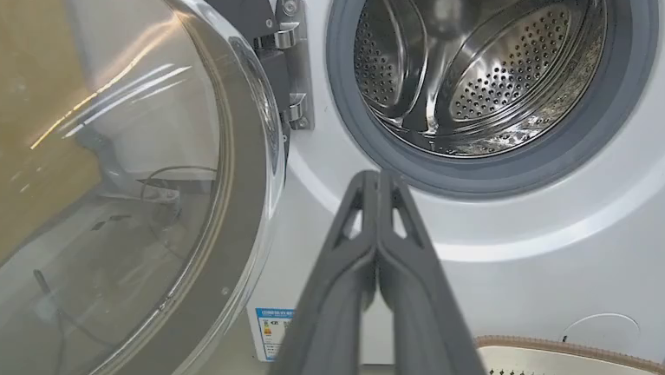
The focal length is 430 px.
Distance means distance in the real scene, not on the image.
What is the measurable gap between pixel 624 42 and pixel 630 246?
0.248 meters

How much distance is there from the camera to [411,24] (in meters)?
0.755

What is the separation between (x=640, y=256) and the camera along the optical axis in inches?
19.03

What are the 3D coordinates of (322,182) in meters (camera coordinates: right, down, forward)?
(-0.012, -0.006, 0.512)

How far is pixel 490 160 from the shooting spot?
1.649ft

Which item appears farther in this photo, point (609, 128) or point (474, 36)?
point (474, 36)

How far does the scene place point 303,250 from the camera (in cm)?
54.6

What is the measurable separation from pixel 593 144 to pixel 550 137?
0.049m

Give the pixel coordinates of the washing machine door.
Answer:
[35, 152]

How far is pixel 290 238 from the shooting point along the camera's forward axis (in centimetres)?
53.9

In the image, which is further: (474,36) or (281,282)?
(474,36)

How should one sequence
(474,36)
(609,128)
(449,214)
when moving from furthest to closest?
(474,36) → (449,214) → (609,128)

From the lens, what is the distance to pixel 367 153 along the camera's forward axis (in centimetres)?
48.8

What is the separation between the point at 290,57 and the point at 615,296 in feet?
1.651

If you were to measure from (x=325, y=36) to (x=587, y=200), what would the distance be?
358 mm

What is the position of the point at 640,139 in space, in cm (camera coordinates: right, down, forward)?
(34.2, -5.2, 42.9)

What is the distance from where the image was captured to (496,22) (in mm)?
724

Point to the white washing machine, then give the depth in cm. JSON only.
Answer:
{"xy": [528, 254], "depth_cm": 50.4}

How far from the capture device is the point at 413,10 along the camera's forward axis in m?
0.741
